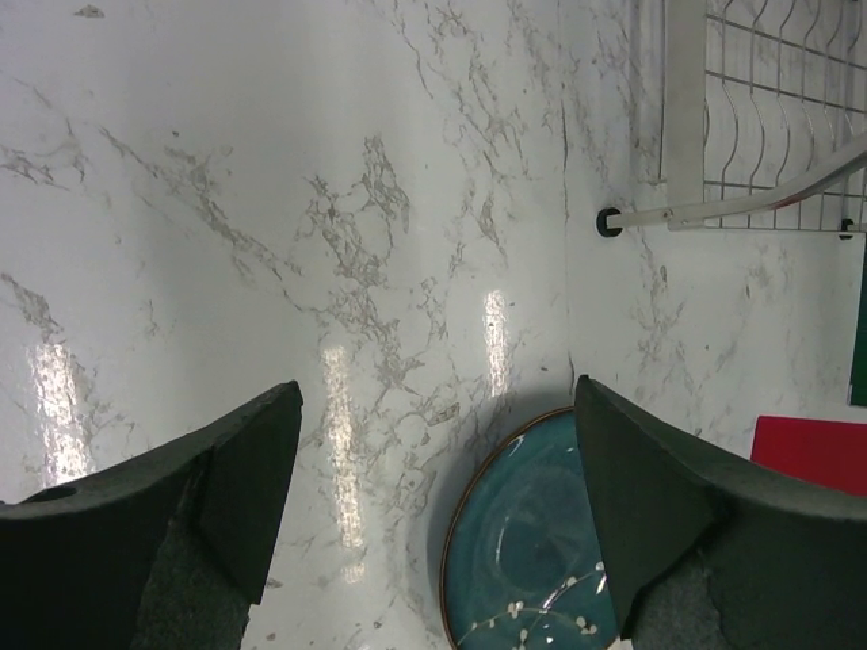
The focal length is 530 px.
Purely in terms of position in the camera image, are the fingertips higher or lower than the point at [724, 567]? higher
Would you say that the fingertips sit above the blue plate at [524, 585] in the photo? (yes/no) yes
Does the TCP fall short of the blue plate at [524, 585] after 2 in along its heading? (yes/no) no
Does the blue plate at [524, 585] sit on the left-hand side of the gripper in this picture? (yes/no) no
